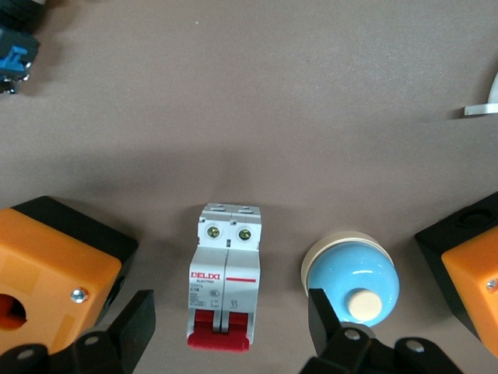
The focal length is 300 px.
Operator: What translation, in centimeters, carries the fingertip point onto the blue round button? Express it along the camera axes: x right, y down, z forward.
Robot: (7.1, -0.4, 1.8)
Operator: where's the circuit breaker relative to the fingertips? xyz in centimeters, axes x right, y down, z forward
Robot: (-0.2, -1.5, -1.3)
